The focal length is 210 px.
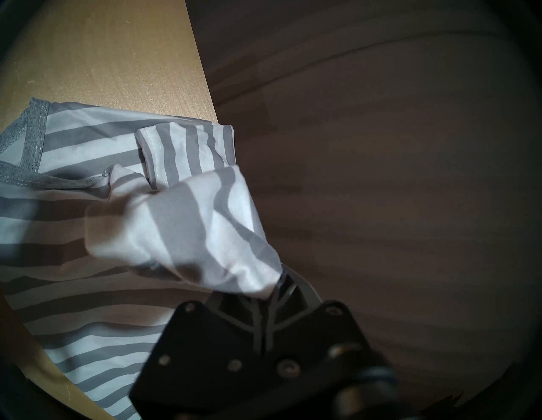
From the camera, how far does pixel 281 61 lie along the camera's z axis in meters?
0.690

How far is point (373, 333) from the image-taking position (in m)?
0.926

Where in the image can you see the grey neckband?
(32,141)

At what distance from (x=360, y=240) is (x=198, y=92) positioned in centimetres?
76.8

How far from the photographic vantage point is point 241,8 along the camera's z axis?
67.1 cm

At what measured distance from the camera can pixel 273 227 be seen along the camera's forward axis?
3.541 feet

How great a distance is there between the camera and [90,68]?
0.145m

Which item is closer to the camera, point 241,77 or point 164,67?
point 164,67

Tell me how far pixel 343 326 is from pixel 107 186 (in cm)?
20.4

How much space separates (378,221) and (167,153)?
736mm

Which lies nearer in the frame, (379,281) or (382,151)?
(382,151)

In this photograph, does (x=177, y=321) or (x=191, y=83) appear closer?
(x=177, y=321)

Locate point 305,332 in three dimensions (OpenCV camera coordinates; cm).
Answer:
(1.3, 4.1, 6.5)

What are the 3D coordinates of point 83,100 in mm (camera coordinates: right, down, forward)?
(-162, -96, 146)

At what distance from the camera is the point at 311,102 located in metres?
0.698

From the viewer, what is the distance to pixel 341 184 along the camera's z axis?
2.490ft

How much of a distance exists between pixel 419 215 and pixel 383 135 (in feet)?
0.938

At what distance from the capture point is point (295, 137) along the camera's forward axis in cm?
79.4
